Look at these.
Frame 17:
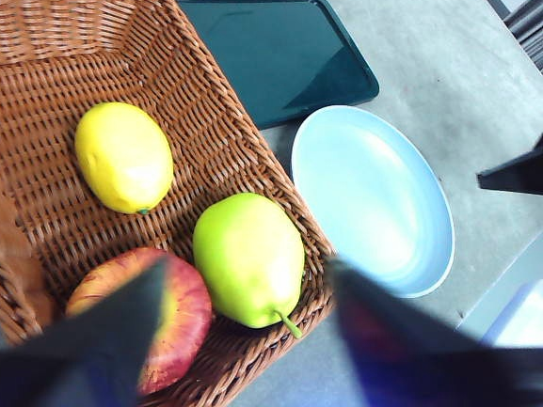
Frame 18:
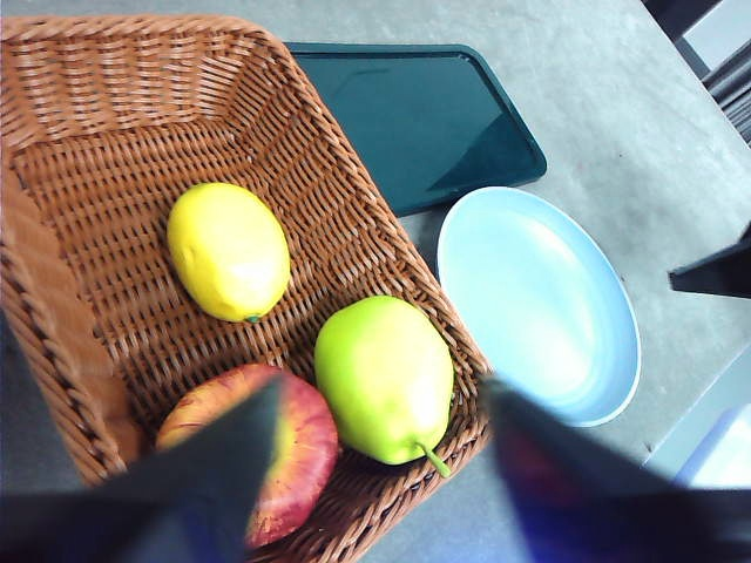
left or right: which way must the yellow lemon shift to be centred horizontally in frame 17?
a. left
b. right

b

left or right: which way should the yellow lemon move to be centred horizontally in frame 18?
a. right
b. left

a

